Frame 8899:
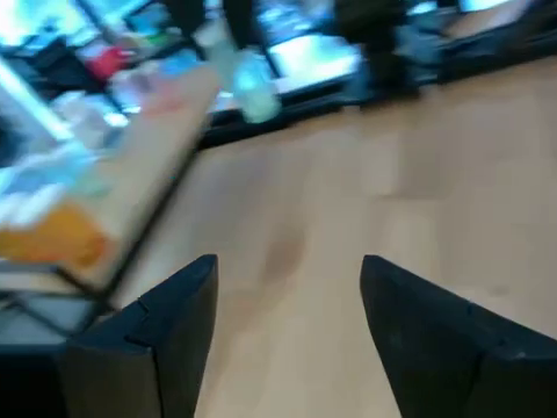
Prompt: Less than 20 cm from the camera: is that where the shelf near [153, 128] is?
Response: nope

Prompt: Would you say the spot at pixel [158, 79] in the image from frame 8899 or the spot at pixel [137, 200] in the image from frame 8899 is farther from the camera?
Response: Between the spot at pixel [158, 79] in the image from frame 8899 and the spot at pixel [137, 200] in the image from frame 8899, the greater distance from the camera belongs to the spot at pixel [158, 79] in the image from frame 8899.

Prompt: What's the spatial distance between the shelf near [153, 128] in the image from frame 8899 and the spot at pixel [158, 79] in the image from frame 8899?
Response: The distance separating the shelf near [153, 128] in the image from frame 8899 and the spot at pixel [158, 79] in the image from frame 8899 is roughly 6.5 cm.

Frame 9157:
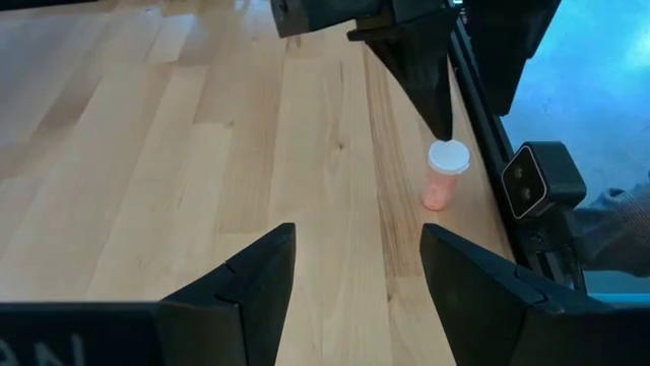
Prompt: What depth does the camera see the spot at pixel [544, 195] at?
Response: The estimated depth of the spot at pixel [544, 195] from the camera is 21.1 cm.

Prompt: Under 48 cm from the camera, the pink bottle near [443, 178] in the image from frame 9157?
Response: yep

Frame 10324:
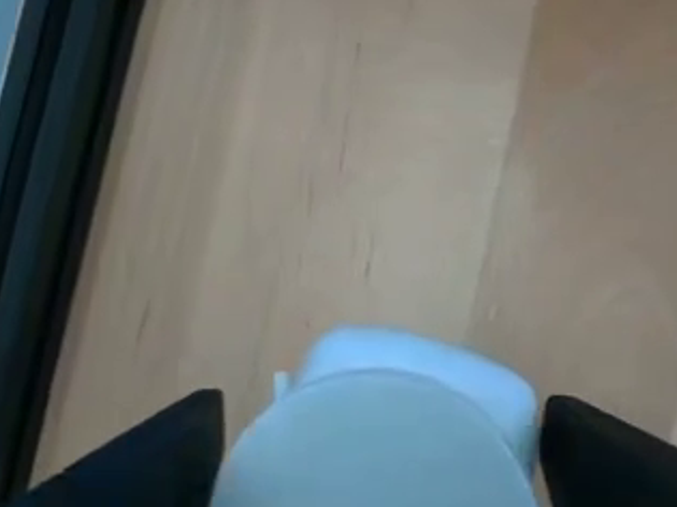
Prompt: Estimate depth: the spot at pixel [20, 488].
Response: In camera coordinates, the spot at pixel [20, 488] has a depth of 16.5 cm.

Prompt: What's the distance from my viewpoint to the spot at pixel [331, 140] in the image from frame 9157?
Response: The distance between the camera and the spot at pixel [331, 140] in the image from frame 9157 comes out to 32.2 cm.

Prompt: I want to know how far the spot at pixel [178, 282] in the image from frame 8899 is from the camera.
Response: In camera coordinates, the spot at pixel [178, 282] in the image from frame 8899 has a depth of 8.5 cm.

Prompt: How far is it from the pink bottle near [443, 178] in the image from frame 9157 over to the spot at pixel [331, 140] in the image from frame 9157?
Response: The estimated distance from the spot at pixel [331, 140] in the image from frame 9157 to the pink bottle near [443, 178] in the image from frame 9157 is 12.7 cm.

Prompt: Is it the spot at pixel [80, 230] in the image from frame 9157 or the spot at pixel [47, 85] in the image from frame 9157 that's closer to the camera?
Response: Of the spot at pixel [80, 230] in the image from frame 9157 and the spot at pixel [47, 85] in the image from frame 9157, nearest the camera position is the spot at pixel [80, 230] in the image from frame 9157.

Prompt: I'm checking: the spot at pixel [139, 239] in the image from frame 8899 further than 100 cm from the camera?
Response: nope

